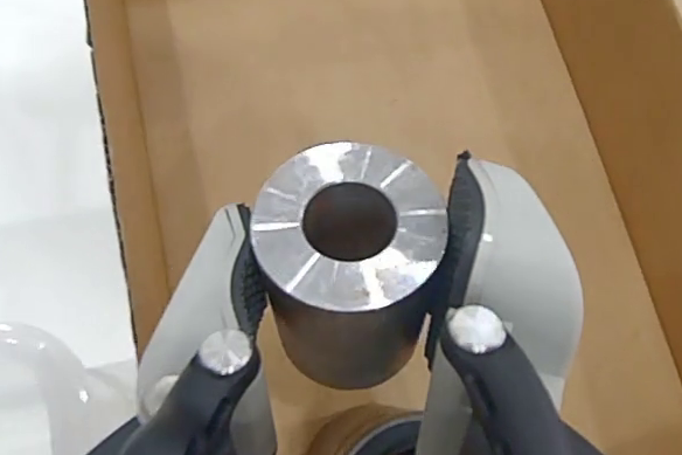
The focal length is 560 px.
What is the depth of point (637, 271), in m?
0.248
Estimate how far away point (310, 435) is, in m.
0.207
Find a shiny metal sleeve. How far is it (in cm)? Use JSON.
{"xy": [340, 193], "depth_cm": 11.8}
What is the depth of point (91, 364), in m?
0.205
